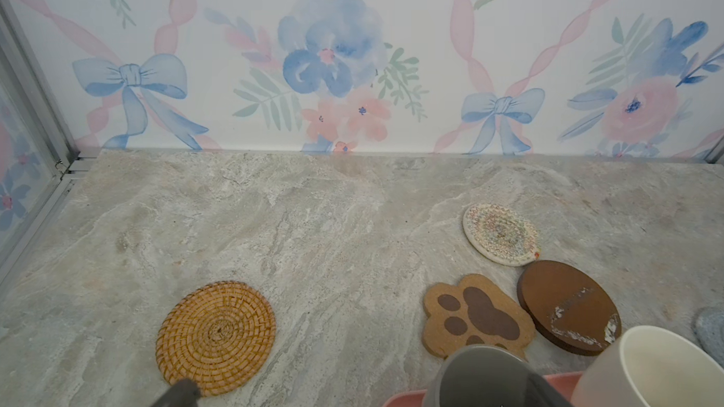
the wooden round coaster near column 571, row 308 forward separation from the fingertips along the gripper's pointing direction: 22.7 cm
left or right from the jaws to the rattan coaster near column 217, row 329: left
remaining TCP advance to the rattan coaster near column 217, row 329: 17.9 cm
sideways offset of the wooden round coaster near column 571, row 308 from fingertips: 23.8 cm right
